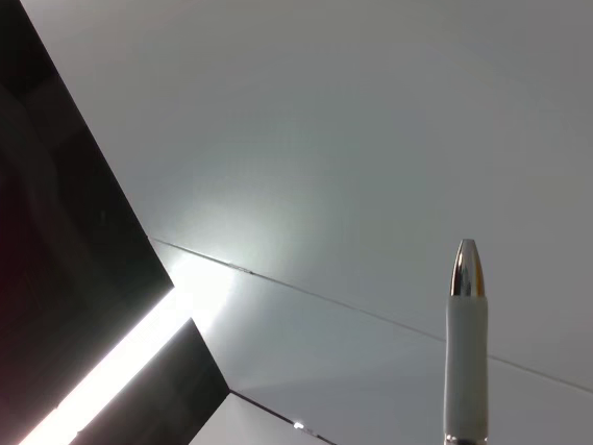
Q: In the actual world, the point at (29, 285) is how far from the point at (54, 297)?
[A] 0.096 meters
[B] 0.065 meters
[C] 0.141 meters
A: [C]
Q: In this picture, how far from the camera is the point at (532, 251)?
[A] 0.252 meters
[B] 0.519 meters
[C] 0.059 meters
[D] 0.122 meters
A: [B]
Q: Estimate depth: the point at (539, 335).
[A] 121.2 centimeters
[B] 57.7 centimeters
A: [B]
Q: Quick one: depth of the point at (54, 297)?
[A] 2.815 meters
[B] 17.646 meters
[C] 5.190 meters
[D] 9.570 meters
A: [A]
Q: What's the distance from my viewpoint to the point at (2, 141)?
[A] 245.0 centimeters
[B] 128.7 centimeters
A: [A]
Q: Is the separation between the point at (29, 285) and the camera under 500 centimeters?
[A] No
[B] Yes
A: [B]
